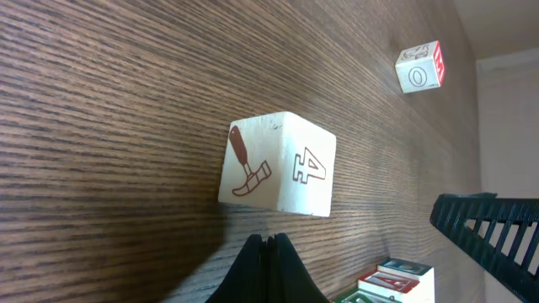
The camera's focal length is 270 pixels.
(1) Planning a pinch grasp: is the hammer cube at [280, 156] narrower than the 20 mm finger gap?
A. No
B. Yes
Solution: A
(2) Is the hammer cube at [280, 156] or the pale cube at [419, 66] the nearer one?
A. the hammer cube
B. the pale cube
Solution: A
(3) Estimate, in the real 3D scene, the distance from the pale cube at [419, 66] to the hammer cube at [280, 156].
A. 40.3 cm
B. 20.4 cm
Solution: B
